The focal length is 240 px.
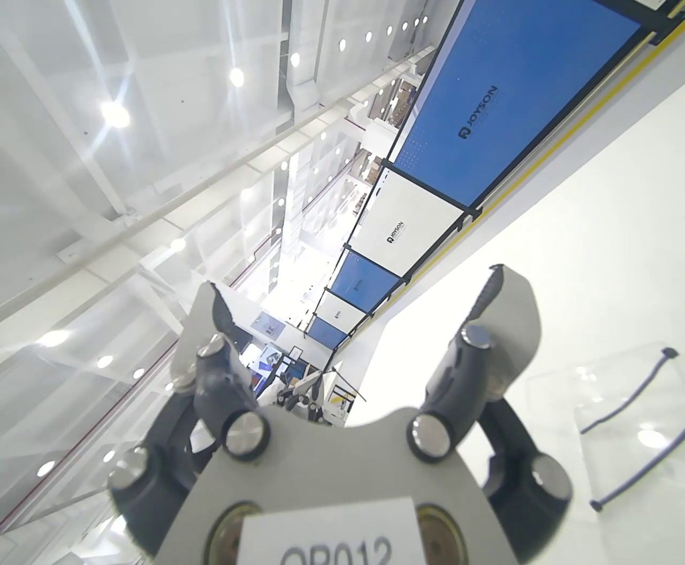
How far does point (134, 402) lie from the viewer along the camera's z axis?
4.101 metres

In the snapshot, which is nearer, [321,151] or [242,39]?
[242,39]

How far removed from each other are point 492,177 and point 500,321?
2102mm

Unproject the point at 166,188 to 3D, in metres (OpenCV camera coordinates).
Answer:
(-2.840, -1.131, 3.503)

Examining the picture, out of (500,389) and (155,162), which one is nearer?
(500,389)

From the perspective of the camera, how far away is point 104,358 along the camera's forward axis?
3671mm

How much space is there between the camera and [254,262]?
547.8 centimetres

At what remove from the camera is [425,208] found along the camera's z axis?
232.9 centimetres

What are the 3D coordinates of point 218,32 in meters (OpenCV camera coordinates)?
(-1.601, -2.640, 2.701)

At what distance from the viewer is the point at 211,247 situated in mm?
4270

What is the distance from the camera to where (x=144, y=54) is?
7.646ft

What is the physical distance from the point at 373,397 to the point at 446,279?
36.7 cm

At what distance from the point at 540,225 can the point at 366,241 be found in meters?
2.579

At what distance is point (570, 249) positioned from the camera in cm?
29.6

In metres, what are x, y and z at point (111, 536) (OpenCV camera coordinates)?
(-3.729, 4.078, 3.467)

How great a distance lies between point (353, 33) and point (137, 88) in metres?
3.477

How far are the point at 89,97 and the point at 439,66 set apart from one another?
318.6 centimetres

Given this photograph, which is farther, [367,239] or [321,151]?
[321,151]

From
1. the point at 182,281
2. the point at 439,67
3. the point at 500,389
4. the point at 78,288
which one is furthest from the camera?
the point at 182,281

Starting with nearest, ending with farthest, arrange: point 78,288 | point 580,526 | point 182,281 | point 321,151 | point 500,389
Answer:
1. point 500,389
2. point 580,526
3. point 78,288
4. point 182,281
5. point 321,151

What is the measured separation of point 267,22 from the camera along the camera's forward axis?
304.1 centimetres

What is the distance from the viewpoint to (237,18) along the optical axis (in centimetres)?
276.5

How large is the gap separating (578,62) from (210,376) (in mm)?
1966
